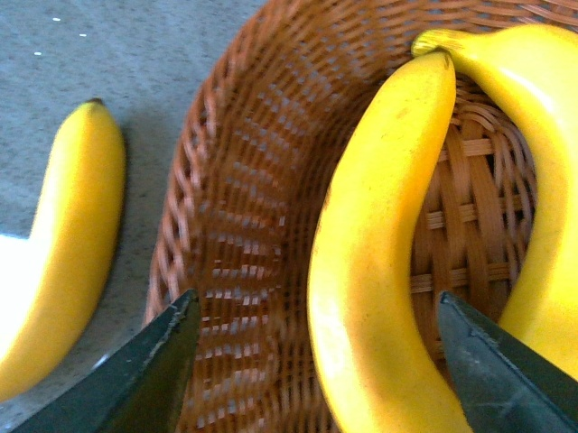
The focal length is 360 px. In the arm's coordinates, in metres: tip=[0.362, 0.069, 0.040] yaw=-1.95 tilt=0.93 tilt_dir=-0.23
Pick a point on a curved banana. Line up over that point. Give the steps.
Curved banana: pixel (382, 383)
Going straight down, the gripper lands at: (326, 316)
Offset right in the image ≈ 0.017 m
Offset up in the image ≈ -0.021 m
Image right, in the arm's axes = (cos(yaw), sin(yaw)) = (cos(-1.95), sin(-1.95)) = (-0.370, -0.929)
Image up, in the arm's axes = (-sin(yaw), cos(yaw)) = (0.929, -0.370)
Move = offset right · image right + offset up · image up = 0.017 · (-0.370, -0.929) + (-0.021) · (0.929, -0.370) = (-0.026, -0.008) m
Goal = tip + move = (0.362, 0.069) + (-0.026, -0.008) = (0.336, 0.061) m
Length of the move = √((-0.026)² + (-0.008)²) = 0.027 m
Lined up already (within 0.02 m)? 0.027 ≥ 0.02, so no
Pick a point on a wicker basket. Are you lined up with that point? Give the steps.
Wicker basket: pixel (277, 108)
Going straight down, the gripper lands at: (326, 316)
Offset right in the image ≈ -0.023 m
Offset up in the image ≈ 0.100 m
Image right, in the arm's axes = (cos(yaw), sin(yaw)) = (cos(-1.95), sin(-1.95)) = (-0.370, -0.929)
Image up, in the arm's axes = (-sin(yaw), cos(yaw)) = (0.929, -0.370)
Move = offset right · image right + offset up · image up = -0.023 · (-0.370, -0.929) + 0.100 · (0.929, -0.370) = (0.101, -0.016) m
Goal = tip + move = (0.362, 0.069) + (0.101, -0.016) = (0.463, 0.053) m
Length of the move = √(0.101² + (-0.016)²) = 0.102 m
Lined up (within 0.02 m)? 0.102 ≥ 0.02, so no
